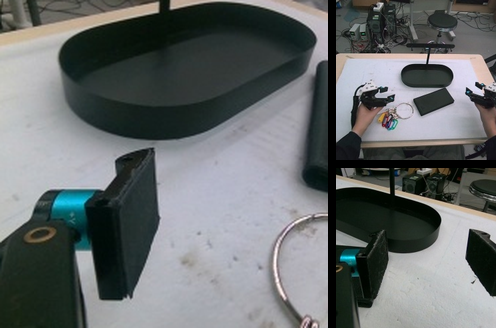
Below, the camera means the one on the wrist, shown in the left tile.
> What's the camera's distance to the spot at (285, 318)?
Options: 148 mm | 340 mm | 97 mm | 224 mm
148 mm
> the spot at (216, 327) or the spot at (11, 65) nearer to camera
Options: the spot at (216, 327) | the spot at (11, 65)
the spot at (216, 327)
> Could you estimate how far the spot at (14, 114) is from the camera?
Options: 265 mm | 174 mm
265 mm
